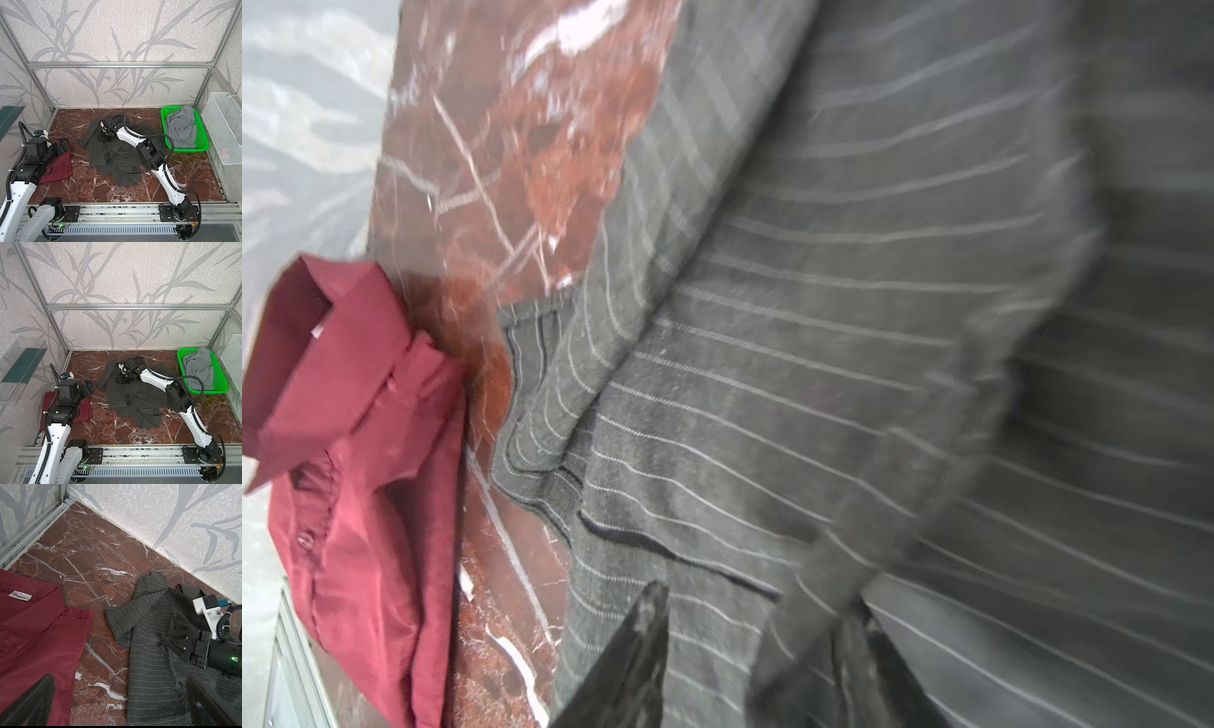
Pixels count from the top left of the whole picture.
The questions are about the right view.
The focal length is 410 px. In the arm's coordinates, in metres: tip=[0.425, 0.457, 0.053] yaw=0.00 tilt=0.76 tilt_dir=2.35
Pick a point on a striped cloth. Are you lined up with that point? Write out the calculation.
Striped cloth: at (806, 378)
Spot straight below the gripper: (794, 555)
Offset right in the image: about 0.005 m
Offset up in the image: about 0.048 m
Image right, in the arm's axes = (cos(yaw), sin(yaw)) = (cos(0.00), sin(0.00)) = (1.000, 0.000)
Image up, in the arm's axes = (-sin(yaw), cos(yaw)) = (0.000, 1.000)
Move = offset right * image right + offset up * image up = 0.005 * (1.000, 0.000) + 0.048 * (0.000, 1.000) = (0.005, 0.048) m
New position = tip + move = (0.425, 0.457) + (0.005, 0.048) = (0.430, 0.505) m
Length of the move = sqrt(0.005^2 + 0.048^2) = 0.048 m
Lined up (within 0.02 m)? 0.048 >= 0.02, so no
